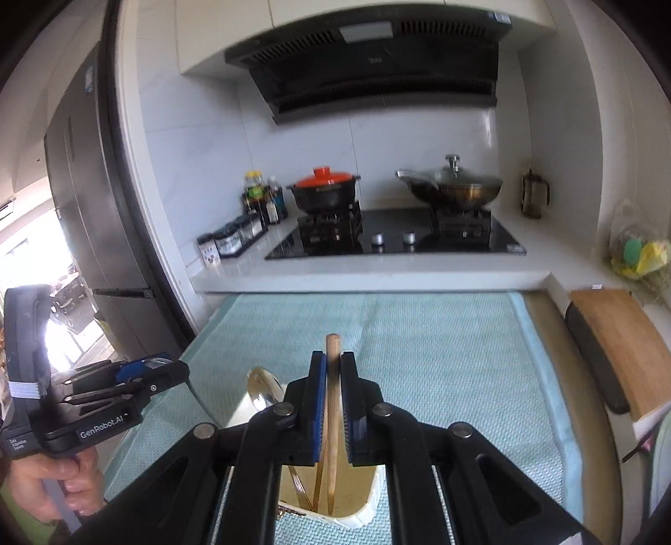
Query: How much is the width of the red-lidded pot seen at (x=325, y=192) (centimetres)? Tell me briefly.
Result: Somewhere near 20.4 centimetres.
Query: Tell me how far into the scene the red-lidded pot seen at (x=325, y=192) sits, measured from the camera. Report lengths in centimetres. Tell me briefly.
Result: Maybe 75.8 centimetres.
